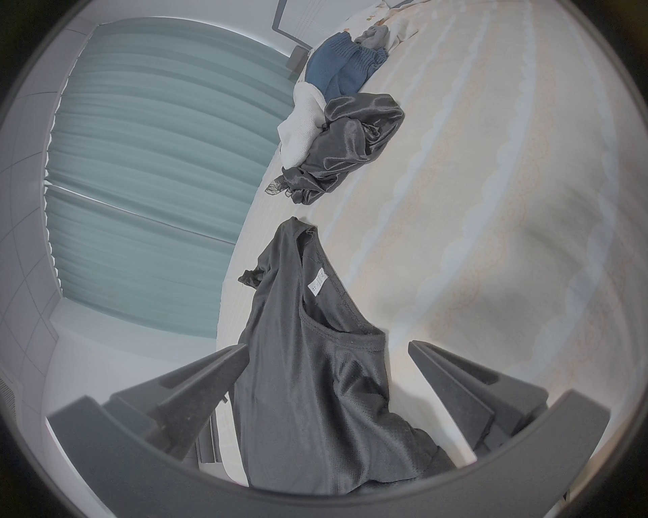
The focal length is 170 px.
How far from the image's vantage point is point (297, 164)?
290 millimetres

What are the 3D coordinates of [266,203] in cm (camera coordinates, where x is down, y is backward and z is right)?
(-22.5, -66.9, -23.2)

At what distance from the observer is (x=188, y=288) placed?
1676mm

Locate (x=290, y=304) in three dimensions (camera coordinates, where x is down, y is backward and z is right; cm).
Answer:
(6.8, -25.5, -5.0)

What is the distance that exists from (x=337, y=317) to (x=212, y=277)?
199.2cm

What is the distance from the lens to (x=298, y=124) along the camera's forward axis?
252mm

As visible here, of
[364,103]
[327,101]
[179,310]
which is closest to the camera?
[364,103]

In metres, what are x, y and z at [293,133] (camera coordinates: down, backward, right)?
(-0.221, -0.264, -0.053)

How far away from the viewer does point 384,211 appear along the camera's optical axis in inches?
6.36

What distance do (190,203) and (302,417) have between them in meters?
1.710

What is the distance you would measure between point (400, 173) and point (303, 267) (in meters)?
0.168

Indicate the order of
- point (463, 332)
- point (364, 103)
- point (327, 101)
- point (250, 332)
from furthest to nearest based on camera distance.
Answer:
point (250, 332) > point (327, 101) > point (364, 103) > point (463, 332)

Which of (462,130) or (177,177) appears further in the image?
(177,177)

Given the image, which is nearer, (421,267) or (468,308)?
(468,308)

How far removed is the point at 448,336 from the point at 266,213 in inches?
24.09

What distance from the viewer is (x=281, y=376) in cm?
22.5

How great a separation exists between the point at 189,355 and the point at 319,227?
2.750 m

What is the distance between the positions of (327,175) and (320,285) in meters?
0.156

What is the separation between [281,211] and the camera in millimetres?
441

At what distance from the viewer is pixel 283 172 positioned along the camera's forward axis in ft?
0.984

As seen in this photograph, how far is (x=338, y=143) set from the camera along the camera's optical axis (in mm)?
204

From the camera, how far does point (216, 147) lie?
110.4cm

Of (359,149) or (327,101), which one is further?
(327,101)
